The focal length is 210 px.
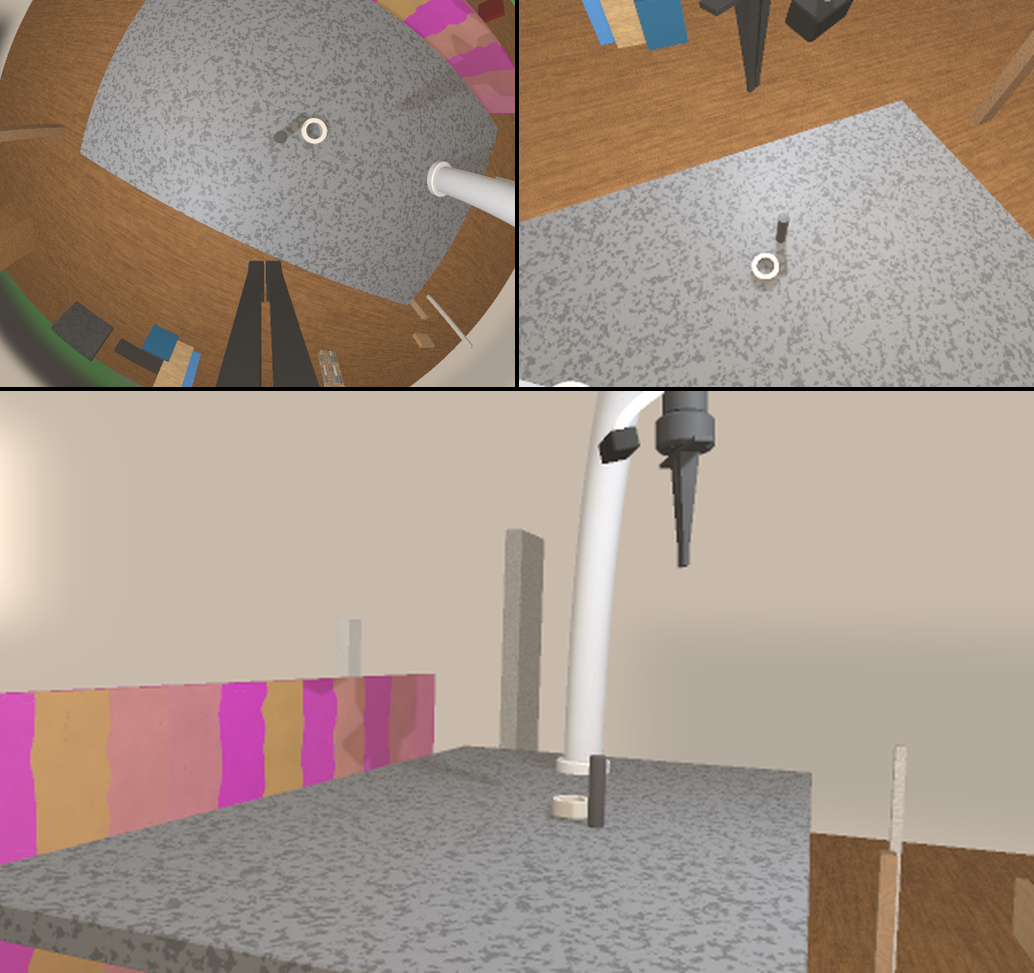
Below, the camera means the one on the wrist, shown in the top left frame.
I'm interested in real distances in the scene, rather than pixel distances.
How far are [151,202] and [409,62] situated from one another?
1615 mm

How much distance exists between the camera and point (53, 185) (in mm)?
1455

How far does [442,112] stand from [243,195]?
21.05 inches

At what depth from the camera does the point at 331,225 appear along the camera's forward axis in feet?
1.438

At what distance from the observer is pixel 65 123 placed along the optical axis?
4.288 feet

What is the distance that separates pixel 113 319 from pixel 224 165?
2680 mm

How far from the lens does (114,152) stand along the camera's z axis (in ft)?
1.392

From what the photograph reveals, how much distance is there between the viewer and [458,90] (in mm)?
335

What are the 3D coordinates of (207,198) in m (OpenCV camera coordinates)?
(-0.106, 0.009, 0.438)

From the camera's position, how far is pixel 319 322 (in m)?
1.624

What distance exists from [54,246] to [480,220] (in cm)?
475.3

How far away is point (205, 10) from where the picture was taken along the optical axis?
340 mm

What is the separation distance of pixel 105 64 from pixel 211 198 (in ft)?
5.644

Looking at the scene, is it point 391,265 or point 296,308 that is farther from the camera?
point 296,308

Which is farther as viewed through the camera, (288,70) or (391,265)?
(391,265)

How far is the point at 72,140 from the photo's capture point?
52.77 inches

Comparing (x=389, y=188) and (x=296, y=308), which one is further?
(x=296, y=308)

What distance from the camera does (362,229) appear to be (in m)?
0.438

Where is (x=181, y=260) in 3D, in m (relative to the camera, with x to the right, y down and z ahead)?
(-0.599, 0.518, 1.526)

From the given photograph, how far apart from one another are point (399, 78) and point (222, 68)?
387 millimetres

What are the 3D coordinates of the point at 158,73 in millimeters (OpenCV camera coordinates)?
(-217, -260, 379)
